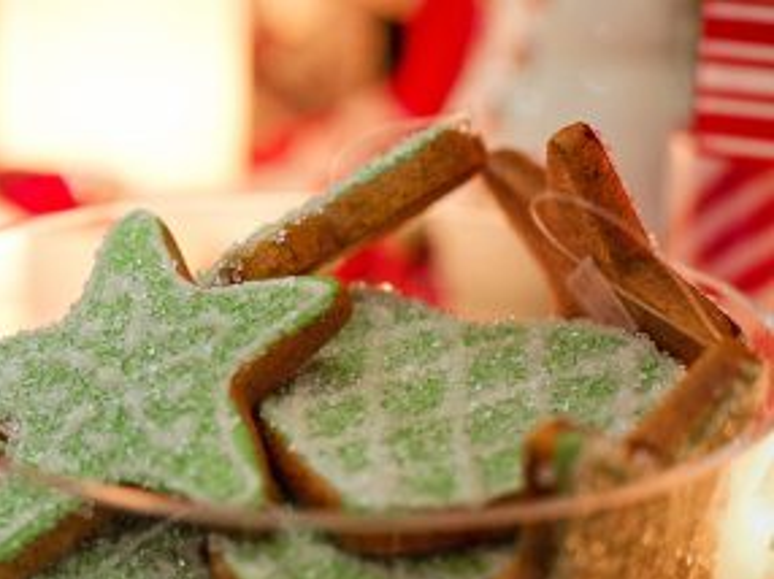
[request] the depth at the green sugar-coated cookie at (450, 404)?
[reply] 447 millimetres
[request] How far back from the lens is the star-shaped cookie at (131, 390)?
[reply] 449 millimetres
